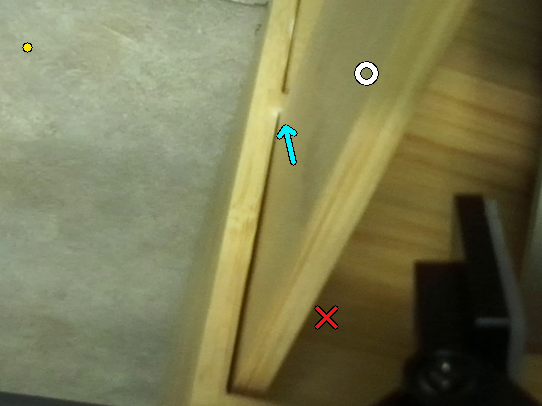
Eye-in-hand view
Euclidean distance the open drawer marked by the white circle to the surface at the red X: 9.3 centimetres
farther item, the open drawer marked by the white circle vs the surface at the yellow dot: The surface at the yellow dot
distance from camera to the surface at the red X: 18.8 centimetres
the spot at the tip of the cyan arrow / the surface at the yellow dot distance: 16.0 centimetres
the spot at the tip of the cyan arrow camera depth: 17.3 centimetres
